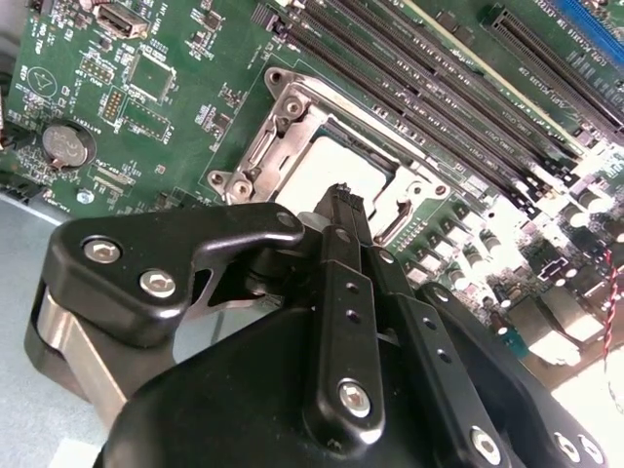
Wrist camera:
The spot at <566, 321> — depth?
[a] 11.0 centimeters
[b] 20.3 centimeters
[b]
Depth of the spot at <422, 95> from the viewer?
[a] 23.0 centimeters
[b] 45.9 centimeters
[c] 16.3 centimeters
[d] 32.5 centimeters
[c]
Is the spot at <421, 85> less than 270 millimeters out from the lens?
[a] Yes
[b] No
[a]
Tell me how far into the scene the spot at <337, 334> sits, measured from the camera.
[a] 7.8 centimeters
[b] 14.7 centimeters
[a]
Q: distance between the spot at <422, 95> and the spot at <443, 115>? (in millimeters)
14 millimeters
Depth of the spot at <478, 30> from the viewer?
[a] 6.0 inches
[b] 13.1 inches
[a]
